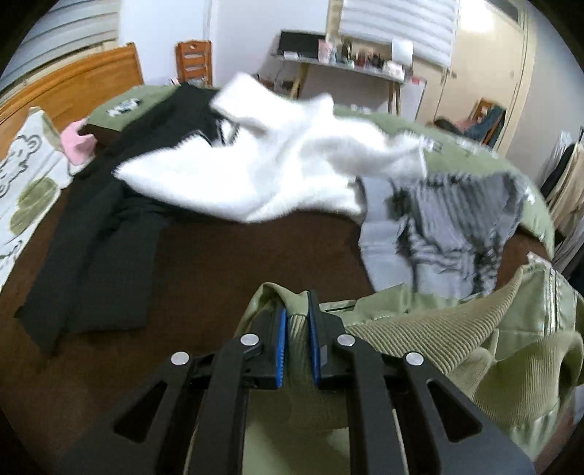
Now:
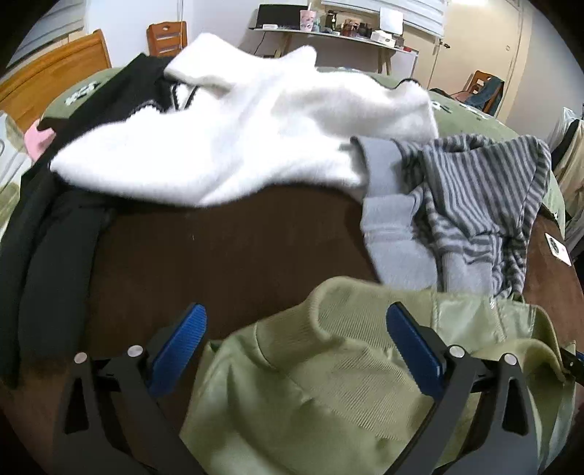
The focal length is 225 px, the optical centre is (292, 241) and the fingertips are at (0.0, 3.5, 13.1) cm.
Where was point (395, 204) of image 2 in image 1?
[384, 228]
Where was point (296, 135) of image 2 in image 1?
[316, 174]
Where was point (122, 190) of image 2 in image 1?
[185, 203]
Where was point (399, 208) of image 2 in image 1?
[387, 231]
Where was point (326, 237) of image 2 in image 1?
[334, 251]
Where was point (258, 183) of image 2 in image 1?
[288, 209]
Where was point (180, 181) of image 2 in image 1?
[231, 201]
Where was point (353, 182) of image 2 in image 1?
[355, 211]
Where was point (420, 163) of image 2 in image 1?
[407, 197]
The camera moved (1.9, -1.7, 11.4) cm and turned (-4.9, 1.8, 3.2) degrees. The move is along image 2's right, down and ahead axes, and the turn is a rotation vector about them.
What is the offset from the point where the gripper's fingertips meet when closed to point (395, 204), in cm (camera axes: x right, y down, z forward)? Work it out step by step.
Same point in image 1: (384, 228)
Lens distortion: small
With the camera's turn undone = (384, 228) rotated by (4.9, -1.8, -3.2) degrees = (375, 204)
Shift in x = 375 − 395 = -20 px
Pixels from centre = 375 − 292 = 83 px
Depth = (focal length × move right − pixels from centre × move ahead) / shift = (225 × 1.9 − 83 × 11.4) / (-20) = (427.5 − 946.2) / (-20) = -518.7 / (-20) = 25.9 cm
Right of the camera ≈ 12.8 cm
Down from the camera ≈ -4.7 cm
From the fingertips = (right, down, depth) − fingertips = (12.8, -4.7, 25.9) − (0.0, 3.5, 13.1) = (12.8, -8.2, 12.8) cm
Between the fingers? no
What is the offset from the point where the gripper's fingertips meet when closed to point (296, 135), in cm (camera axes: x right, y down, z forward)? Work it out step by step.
Same point in image 1: (316, 174)
Lens distortion: too large to triangulate
Depth by eye ≈ 29.6 cm
Right of the camera ≈ 0.5 cm
Down from the camera ≈ -15.2 cm
From the fingertips = (right, down, depth) − fingertips = (0.5, -15.2, 29.6) − (0.0, 3.5, 13.1) = (0.5, -18.7, 16.5) cm
Between the fingers? no
